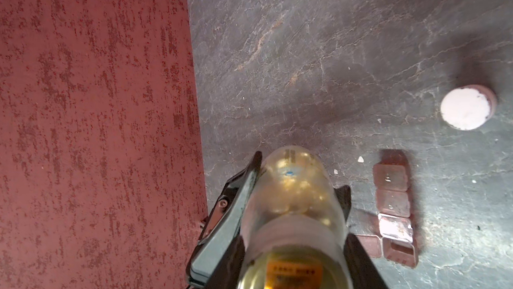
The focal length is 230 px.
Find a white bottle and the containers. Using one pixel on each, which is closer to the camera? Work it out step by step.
White bottle: pixel (466, 109), depth ≈ 18.0 cm
Containers: pixel (394, 203), depth ≈ 27.7 cm
Depths: 18.0 < 27.7
Closer to the camera: white bottle
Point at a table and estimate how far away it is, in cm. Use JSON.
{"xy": [320, 24], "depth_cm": 35.4}
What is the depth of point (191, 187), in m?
0.72
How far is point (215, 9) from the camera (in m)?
0.56
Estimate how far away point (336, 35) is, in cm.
33.8
